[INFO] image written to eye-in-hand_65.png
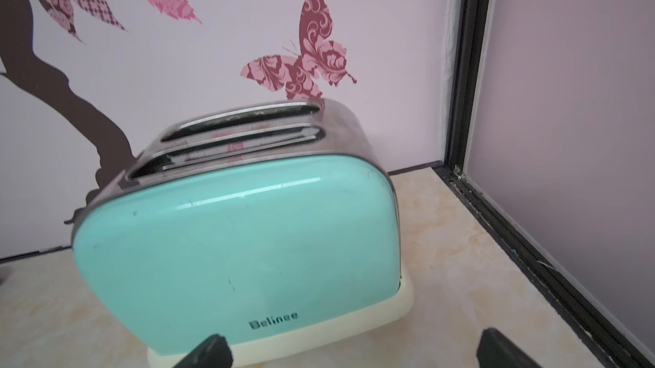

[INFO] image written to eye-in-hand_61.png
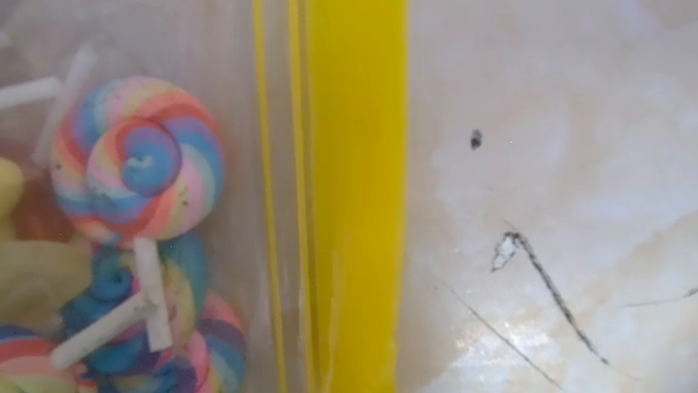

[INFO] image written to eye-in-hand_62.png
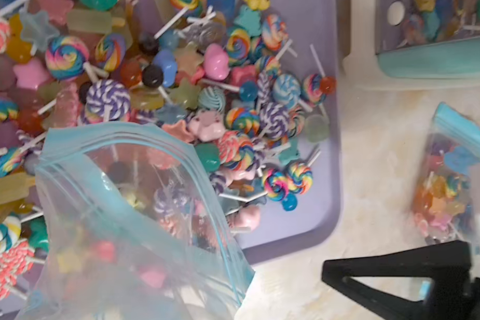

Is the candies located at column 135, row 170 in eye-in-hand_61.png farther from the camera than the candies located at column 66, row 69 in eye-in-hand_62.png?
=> No
